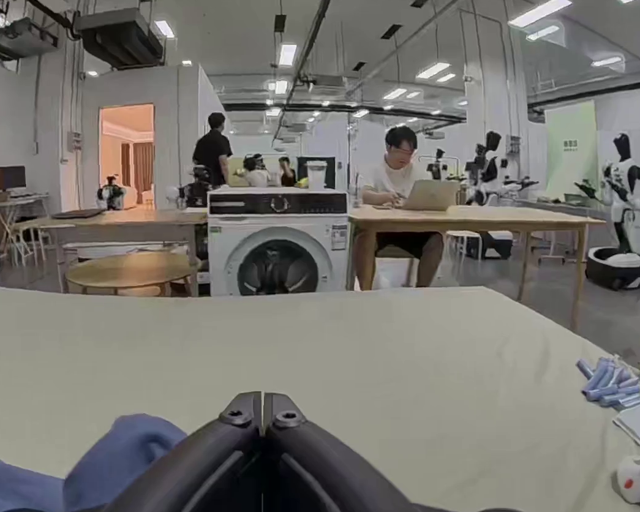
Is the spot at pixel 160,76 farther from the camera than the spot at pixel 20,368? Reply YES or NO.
YES.
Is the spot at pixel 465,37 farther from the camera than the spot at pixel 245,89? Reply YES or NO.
NO.
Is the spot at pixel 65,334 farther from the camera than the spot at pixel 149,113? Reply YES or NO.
NO.
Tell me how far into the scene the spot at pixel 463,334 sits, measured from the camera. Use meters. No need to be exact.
0.7
